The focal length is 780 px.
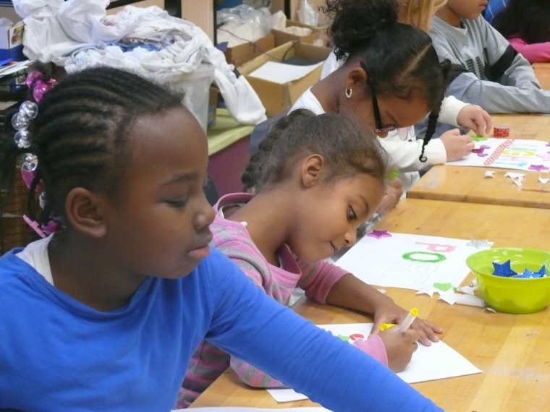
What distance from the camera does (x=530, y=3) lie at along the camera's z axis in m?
4.04

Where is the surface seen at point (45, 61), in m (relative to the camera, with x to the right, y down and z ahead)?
(-0.76, -0.48, 2.60)

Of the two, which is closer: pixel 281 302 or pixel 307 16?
pixel 281 302

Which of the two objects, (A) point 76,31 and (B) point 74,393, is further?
(A) point 76,31

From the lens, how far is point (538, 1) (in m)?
4.02

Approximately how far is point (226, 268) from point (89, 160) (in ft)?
0.83

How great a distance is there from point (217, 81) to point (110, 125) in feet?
8.02

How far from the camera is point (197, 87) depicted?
301 centimetres

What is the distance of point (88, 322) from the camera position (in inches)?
31.7

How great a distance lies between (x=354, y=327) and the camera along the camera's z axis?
1.29 metres

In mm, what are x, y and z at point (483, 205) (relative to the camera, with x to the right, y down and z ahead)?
(487, -1, 1834)

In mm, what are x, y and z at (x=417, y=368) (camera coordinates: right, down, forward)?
(207, 237, 1138)

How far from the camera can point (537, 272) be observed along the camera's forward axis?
1.36 meters

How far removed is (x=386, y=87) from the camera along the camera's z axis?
5.94 feet

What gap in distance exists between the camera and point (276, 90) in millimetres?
3695

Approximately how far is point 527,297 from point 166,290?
2.14ft

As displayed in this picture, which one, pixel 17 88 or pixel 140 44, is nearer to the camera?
pixel 17 88

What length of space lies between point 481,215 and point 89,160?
3.92ft

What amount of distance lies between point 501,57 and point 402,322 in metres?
2.19

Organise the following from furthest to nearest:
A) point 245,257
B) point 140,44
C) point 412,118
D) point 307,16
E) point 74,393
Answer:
point 307,16, point 140,44, point 412,118, point 245,257, point 74,393

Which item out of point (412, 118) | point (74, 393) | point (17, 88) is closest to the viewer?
point (74, 393)

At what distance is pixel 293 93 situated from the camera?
3.73m

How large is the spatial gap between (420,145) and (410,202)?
36 cm
